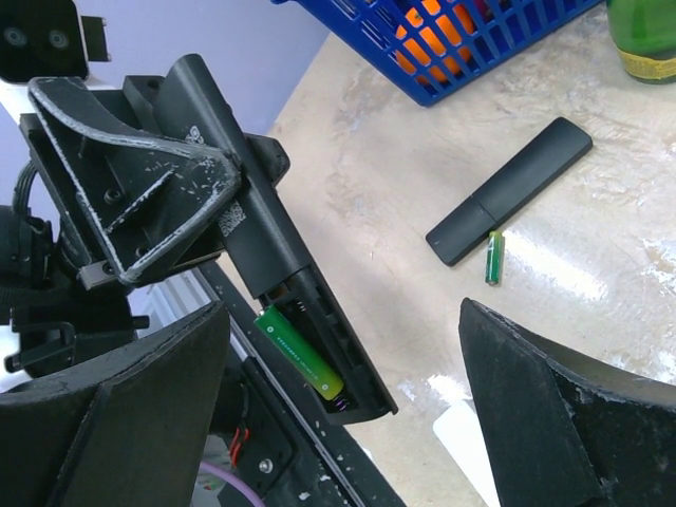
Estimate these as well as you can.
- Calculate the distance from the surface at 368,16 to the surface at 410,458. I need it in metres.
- Just about 0.354 metres.
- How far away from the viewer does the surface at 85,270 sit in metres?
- It's roughly 0.179 metres from the lens.
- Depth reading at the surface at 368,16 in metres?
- Close to 0.318 metres.
